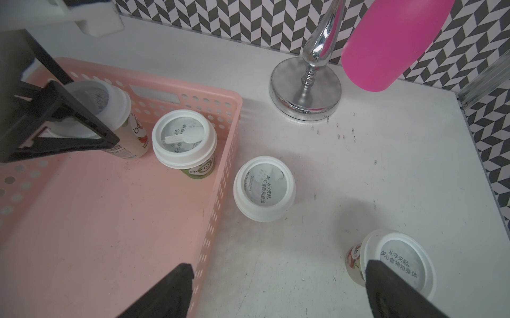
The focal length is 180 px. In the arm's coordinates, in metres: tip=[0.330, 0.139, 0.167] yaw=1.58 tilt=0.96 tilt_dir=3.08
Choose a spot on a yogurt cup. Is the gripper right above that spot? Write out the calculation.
Yogurt cup: pixel (386, 245)
Where the gripper would land: (257, 267)
Error right in the image: about 0.133 m
Error up in the image: about 0.021 m
Image right, in the arm's axes = (cos(yaw), sin(yaw)) = (cos(1.58), sin(1.58)) = (-0.009, 1.000)
Image up, in the arm's axes = (-sin(yaw), cos(yaw)) = (-1.000, -0.009)
Move = error right * image right + error up * image up = 0.133 * (-0.009, 1.000) + 0.021 * (-1.000, -0.009) = (-0.022, 0.133) m
Goal = tip + move = (0.330, 0.139) + (-0.022, 0.133) = (0.308, 0.272) m
Distance to move = sqrt((-0.022)^2 + 0.133^2) = 0.135 m
Lined up (within 0.02 m)? 0.135 >= 0.02, so no
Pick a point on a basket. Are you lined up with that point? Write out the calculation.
Basket: pixel (103, 219)
Where the gripper would land: (257, 267)
Error right in the image: about -0.204 m
Error up in the image: about 0.050 m
Image right, in the arm's axes = (cos(yaw), sin(yaw)) = (cos(1.58), sin(1.58)) = (-0.009, 1.000)
Image up, in the arm's axes = (-sin(yaw), cos(yaw)) = (-1.000, -0.009)
Move = error right * image right + error up * image up = -0.204 * (-0.009, 1.000) + 0.050 * (-1.000, -0.009) = (-0.048, -0.204) m
Goal = tip + move = (0.330, 0.139) + (-0.048, -0.204) = (0.282, -0.065) m
Distance to move = sqrt((-0.048)^2 + (-0.204)^2) = 0.210 m
Lined up (within 0.02 m)? 0.210 >= 0.02, so no
